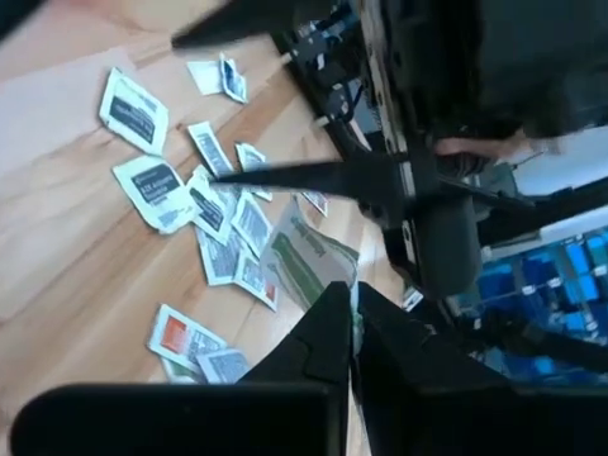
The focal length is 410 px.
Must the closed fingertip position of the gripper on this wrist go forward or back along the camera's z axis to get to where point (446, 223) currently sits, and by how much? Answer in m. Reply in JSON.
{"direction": "forward", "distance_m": 0.050}

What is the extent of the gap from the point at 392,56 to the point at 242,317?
23.2 cm

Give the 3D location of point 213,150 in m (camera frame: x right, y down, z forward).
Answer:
(-0.081, -0.070, 0.371)

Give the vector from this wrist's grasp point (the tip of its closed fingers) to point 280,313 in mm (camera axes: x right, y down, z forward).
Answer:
(-34, 58, 264)

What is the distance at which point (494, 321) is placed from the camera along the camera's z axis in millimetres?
814

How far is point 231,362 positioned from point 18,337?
0.433 ft

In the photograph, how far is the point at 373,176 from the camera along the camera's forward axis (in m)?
0.159

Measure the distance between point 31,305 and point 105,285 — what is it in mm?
42

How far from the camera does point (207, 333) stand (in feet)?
0.943

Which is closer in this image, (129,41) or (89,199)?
(89,199)

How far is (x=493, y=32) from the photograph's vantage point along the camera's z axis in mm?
112

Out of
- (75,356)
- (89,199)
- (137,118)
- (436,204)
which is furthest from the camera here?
(137,118)

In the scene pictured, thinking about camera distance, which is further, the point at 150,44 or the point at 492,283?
the point at 492,283

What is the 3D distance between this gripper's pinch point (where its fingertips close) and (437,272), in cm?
6.6

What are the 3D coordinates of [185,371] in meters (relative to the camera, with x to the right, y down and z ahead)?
(-0.075, 0.091, 0.260)

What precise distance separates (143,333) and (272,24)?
0.186 m

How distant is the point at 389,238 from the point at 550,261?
4791 mm

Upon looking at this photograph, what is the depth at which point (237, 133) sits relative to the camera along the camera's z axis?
42.1 centimetres

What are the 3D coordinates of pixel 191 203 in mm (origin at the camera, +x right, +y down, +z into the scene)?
(-86, -19, 317)

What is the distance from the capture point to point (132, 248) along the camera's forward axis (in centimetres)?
26.3

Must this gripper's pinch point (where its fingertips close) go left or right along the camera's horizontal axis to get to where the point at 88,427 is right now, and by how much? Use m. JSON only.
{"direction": "left", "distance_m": 0.031}

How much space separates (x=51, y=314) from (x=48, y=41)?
177 mm

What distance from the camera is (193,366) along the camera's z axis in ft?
0.873

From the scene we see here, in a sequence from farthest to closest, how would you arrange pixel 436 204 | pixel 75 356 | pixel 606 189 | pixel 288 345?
pixel 606 189 > pixel 75 356 > pixel 436 204 > pixel 288 345

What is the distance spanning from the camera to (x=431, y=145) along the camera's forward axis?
17.3cm

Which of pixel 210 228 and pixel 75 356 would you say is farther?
pixel 210 228

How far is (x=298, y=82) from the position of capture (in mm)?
628
